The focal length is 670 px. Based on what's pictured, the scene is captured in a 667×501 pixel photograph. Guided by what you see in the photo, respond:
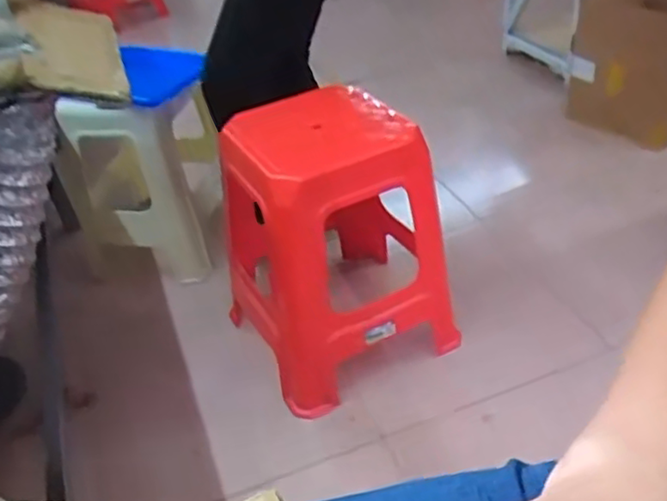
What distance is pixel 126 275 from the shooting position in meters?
1.707

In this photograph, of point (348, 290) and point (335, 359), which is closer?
point (335, 359)

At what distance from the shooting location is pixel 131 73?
1626 mm

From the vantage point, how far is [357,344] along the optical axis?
1.241 metres

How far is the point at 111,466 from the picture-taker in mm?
1161

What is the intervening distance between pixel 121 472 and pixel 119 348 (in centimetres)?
29.8

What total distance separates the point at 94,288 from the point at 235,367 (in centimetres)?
59.6

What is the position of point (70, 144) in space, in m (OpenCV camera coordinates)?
(-0.596, -0.240, 1.511)

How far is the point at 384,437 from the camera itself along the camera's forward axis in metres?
1.193

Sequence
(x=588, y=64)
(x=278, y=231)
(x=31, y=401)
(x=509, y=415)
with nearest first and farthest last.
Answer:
(x=278, y=231)
(x=509, y=415)
(x=31, y=401)
(x=588, y=64)

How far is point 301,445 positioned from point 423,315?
0.328 meters

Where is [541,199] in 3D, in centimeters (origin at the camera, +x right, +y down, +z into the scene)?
(50.2, -12.4, 161.5)

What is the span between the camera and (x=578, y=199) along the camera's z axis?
1619mm

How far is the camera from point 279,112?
1.211 m

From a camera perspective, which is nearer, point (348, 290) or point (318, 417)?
point (318, 417)

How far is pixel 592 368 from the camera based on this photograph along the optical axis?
1247 mm

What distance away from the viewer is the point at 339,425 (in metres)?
1.208

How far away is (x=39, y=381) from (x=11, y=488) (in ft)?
0.684

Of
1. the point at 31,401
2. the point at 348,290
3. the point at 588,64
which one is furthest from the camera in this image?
the point at 588,64

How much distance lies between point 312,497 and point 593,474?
1.010 meters

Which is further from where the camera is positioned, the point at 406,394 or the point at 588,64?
the point at 588,64

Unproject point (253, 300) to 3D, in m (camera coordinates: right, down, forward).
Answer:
(-0.151, 0.094, 1.255)

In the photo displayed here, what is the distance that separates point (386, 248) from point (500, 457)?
564 mm
